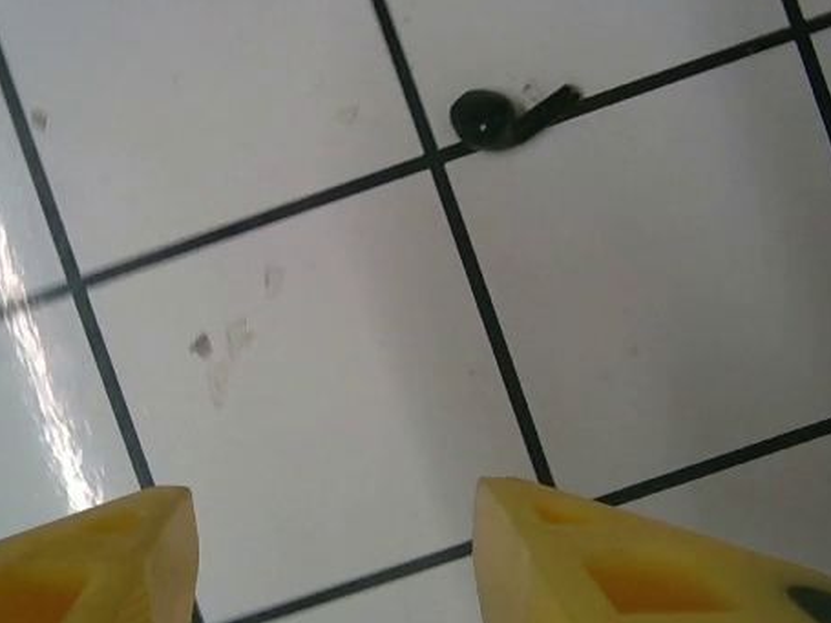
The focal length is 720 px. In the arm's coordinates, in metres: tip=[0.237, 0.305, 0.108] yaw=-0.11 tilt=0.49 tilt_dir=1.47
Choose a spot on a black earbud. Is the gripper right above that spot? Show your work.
Black earbud: pixel (499, 117)
Where the gripper would land: (330, 395)
Offset right in the picture ≈ 0.044 m
Offset up in the picture ≈ 0.071 m
Picture right, in the arm's axes = (cos(yaw), sin(yaw)) = (cos(-0.11), sin(-0.11)) = (0.994, -0.110)
Picture up, in the arm's axes = (-sin(yaw), cos(yaw)) = (0.110, 0.994)
Move = offset right * picture right + offset up * picture up = 0.044 * (0.994, -0.110) + 0.071 * (0.110, 0.994) = (0.052, 0.066) m
Goal = tip + move = (0.237, 0.305) + (0.052, 0.066) = (0.289, 0.371) m
Length of the move = sqrt(0.052^2 + 0.066^2) = 0.084 m
Lined up (within 0.02 m)? 0.084 >= 0.02, so no
